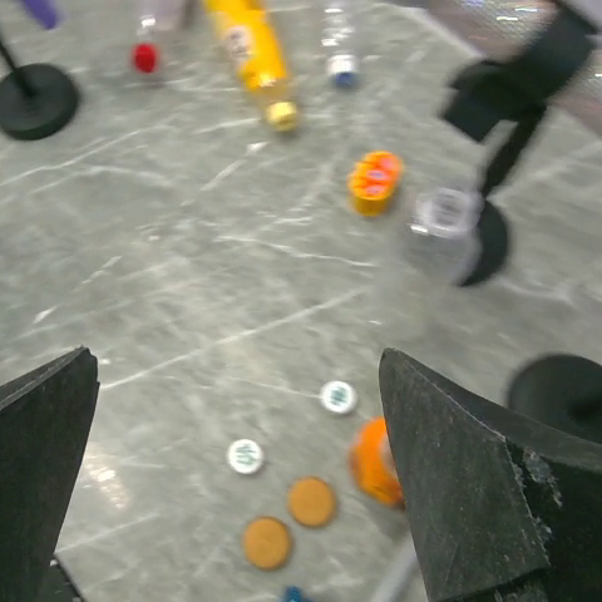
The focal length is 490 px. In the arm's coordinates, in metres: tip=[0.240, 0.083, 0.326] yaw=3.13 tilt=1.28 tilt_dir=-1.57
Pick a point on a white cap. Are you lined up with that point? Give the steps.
White cap: at (243, 457)
Where the gripper would land if it went straight down: (273, 460)
Error right in the picture ≈ -0.026 m
Error up in the picture ≈ 0.002 m
Picture right, in the arm's axes = (cos(yaw), sin(yaw)) = (cos(3.13), sin(3.13)) = (-1.000, 0.012)
Picture up, in the arm's axes = (-sin(yaw), cos(yaw)) = (-0.012, -1.000)
Move = error right × picture right + error up × picture up = -0.026 × (-1.000, 0.012) + 0.002 × (-0.012, -1.000) = (0.026, -0.002) m
Target = tip + move = (0.240, 0.083) + (0.026, -0.002) = (0.266, 0.081) m
Length of the move = √(0.026² + (-0.002)²) = 0.026 m
Lined up (within 0.02 m)? 0.026 ≥ 0.02, so no
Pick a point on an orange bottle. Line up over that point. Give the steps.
Orange bottle: at (373, 464)
Where the gripper would land if it went straight down: (273, 460)
Error right in the picture ≈ 0.075 m
Error up in the picture ≈ -0.010 m
Picture right, in the arm's axes = (cos(yaw), sin(yaw)) = (cos(3.13), sin(3.13)) = (-1.000, 0.012)
Picture up, in the arm's axes = (-sin(yaw), cos(yaw)) = (-0.012, -1.000)
Move = error right × picture right + error up × picture up = 0.075 × (-1.000, 0.012) + (-0.010) × (-0.012, -1.000) = (-0.075, 0.011) m
Target = tip + move = (0.240, 0.083) + (-0.075, 0.011) = (0.165, 0.094) m
Length of the move = √((-0.075)² + 0.011²) = 0.076 m
Already lined up (within 0.02 m)? 0.076 ≥ 0.02, so no
